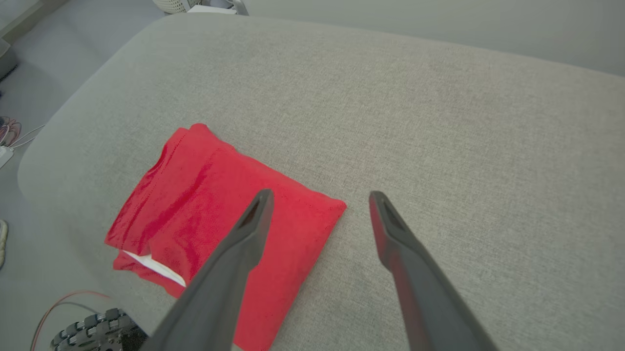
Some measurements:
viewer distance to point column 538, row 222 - 20.2 centimetres.
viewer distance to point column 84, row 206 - 34.0 centimetres.
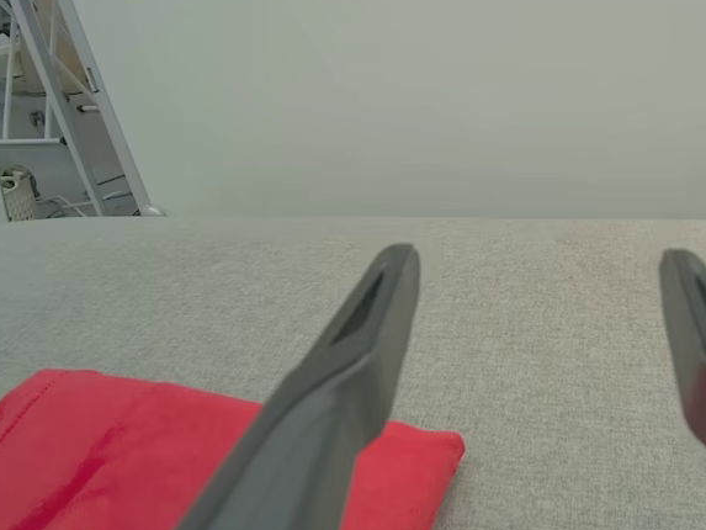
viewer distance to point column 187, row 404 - 30.8 centimetres.
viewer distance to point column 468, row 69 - 66.0 centimetres.
